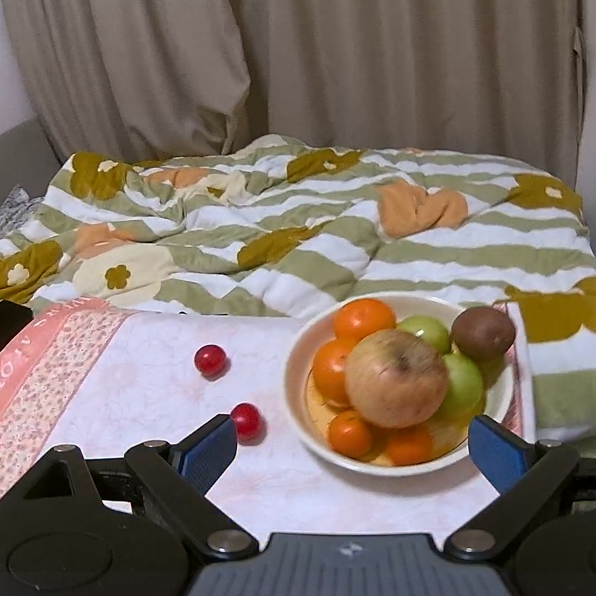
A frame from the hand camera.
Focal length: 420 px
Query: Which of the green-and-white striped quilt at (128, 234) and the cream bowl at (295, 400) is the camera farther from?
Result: The green-and-white striped quilt.
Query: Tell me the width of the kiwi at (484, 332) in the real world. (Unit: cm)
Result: 4.9cm.
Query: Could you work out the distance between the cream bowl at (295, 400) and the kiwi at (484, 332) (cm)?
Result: 16.7cm.
